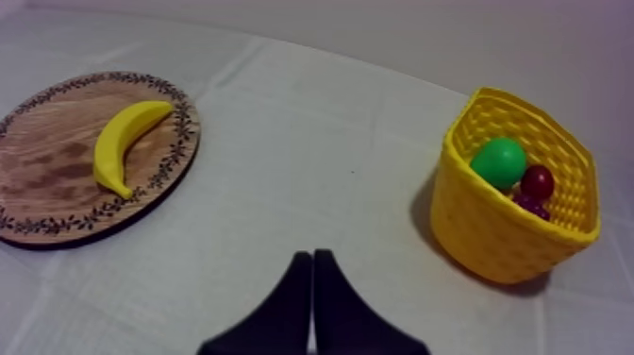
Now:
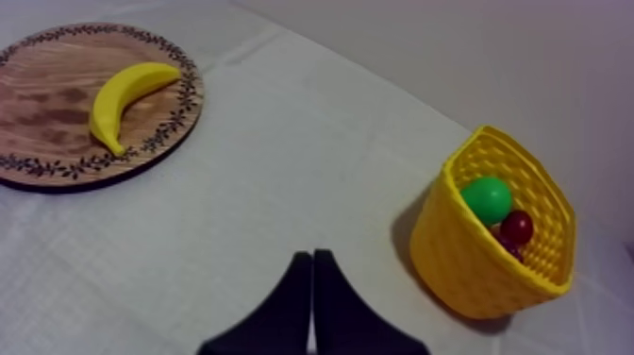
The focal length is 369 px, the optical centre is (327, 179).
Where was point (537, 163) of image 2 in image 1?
[543, 114]
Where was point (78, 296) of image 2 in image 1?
[114, 339]
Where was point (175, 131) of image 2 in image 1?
[177, 163]
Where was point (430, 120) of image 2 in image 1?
[430, 95]
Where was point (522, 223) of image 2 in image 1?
[541, 177]
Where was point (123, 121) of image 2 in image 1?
[126, 164]
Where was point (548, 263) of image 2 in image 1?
[575, 212]
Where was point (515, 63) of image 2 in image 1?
[501, 19]
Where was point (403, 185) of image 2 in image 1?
[414, 165]
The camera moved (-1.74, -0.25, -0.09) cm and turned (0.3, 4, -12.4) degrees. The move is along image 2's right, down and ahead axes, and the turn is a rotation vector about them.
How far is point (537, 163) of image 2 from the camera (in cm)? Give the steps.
Same point in image 1: (543, 114)
Lens distortion: too large to triangulate
Depth ~ 42.5 cm
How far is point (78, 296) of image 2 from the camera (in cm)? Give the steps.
Same point in image 1: (114, 339)
Lens distortion: too large to triangulate
Depth ~ 21.2 cm
